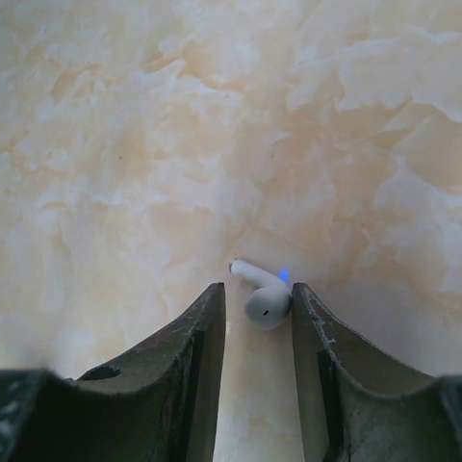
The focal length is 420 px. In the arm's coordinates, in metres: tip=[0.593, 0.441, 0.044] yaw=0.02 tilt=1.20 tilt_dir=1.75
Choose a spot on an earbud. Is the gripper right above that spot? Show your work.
Earbud: at (268, 303)
Spot straight below the gripper: (266, 294)
Offset right in the picture: about 0.000 m
Offset up in the picture: about -0.003 m
Picture right, in the arm's axes = (cos(yaw), sin(yaw)) = (cos(0.02), sin(0.02)) = (1.000, 0.020)
Picture up, in the arm's axes = (-sin(yaw), cos(yaw)) = (-0.020, 1.000)
Move = offset right * picture right + offset up * picture up = 0.000 * (1.000, 0.020) + (-0.003) * (-0.020, 1.000) = (0.000, -0.003) m
New position = tip + move = (0.593, 0.441) + (0.000, -0.003) = (0.593, 0.438) m
Distance to move = sqrt(0.000^2 + (-0.003)^2) = 0.003 m
Lined up (within 0.02 m)? 0.003 < 0.02, so yes
